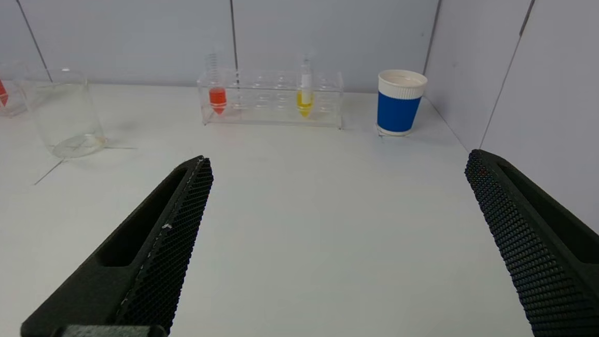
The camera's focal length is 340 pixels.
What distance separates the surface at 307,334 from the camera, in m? 0.272 metres
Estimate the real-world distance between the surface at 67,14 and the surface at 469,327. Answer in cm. 82.9 centimetres
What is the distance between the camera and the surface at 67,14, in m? 0.670 metres
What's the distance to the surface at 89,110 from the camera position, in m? 0.482 metres
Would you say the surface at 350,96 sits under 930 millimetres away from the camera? Yes
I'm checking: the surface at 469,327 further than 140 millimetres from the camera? Yes
